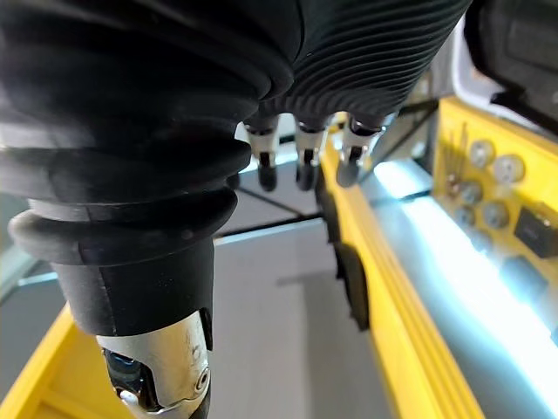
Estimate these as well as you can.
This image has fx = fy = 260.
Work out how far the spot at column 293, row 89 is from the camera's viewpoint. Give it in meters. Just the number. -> 0.105
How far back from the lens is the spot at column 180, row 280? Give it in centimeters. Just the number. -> 7.9
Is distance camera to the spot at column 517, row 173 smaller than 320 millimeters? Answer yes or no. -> No
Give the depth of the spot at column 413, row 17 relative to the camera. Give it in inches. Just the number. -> 3.0
